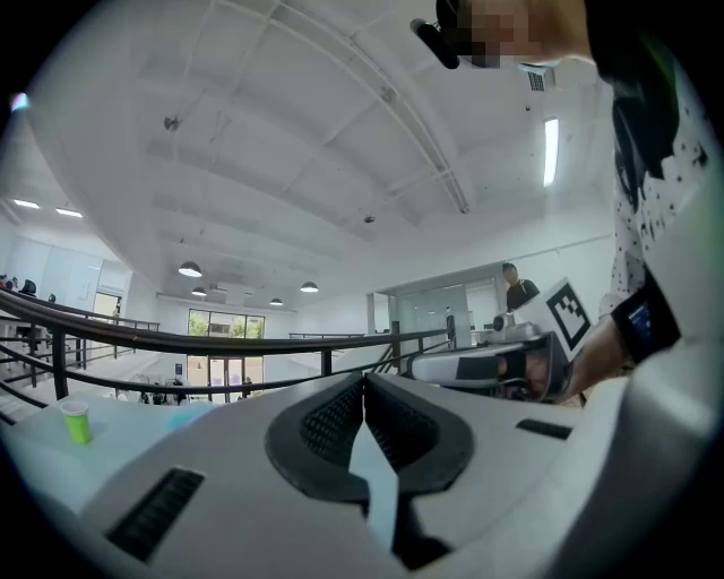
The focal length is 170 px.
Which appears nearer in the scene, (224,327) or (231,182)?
(231,182)

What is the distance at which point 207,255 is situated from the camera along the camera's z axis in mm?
4551

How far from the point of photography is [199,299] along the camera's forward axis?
5.15 m

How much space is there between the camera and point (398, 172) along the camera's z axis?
8.961 feet

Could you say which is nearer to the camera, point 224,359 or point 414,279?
point 414,279

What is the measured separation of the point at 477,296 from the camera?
4.55m

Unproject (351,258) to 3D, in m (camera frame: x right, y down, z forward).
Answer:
(-0.274, -0.979, 5.668)

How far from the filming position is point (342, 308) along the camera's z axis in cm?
577.4

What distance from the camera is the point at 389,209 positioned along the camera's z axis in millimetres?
3745

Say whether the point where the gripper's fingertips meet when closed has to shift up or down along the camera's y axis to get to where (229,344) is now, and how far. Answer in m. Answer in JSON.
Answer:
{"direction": "down", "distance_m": 0.204}

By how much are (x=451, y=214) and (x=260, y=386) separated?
14.461 ft

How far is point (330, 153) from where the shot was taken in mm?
2284

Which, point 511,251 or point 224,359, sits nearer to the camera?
point 511,251

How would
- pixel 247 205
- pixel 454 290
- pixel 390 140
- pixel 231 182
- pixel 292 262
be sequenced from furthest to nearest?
pixel 292 262 → pixel 454 290 → pixel 247 205 → pixel 231 182 → pixel 390 140

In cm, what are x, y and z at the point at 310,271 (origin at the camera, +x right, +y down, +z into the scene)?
(-190.9, -61.0, 652.5)

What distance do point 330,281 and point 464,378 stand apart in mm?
6291

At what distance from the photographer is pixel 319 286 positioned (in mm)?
6790

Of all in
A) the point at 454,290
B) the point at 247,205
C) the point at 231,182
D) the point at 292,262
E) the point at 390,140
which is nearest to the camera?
the point at 390,140

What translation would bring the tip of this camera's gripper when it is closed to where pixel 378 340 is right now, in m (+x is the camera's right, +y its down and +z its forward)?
(0.166, 0.438, 1.413)

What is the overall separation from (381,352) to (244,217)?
4.77 metres

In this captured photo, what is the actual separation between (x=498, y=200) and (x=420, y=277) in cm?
246.6

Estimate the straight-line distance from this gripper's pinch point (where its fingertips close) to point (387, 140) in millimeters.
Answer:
3086

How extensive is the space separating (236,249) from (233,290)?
1.67 meters

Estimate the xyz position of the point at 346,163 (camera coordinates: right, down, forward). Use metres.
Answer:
(-0.212, -2.087, 2.500)

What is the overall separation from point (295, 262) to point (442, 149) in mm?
5603

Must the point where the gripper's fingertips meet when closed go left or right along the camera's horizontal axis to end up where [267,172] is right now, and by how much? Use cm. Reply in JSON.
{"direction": "left", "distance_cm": 173.4}

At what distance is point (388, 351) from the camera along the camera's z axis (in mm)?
3889
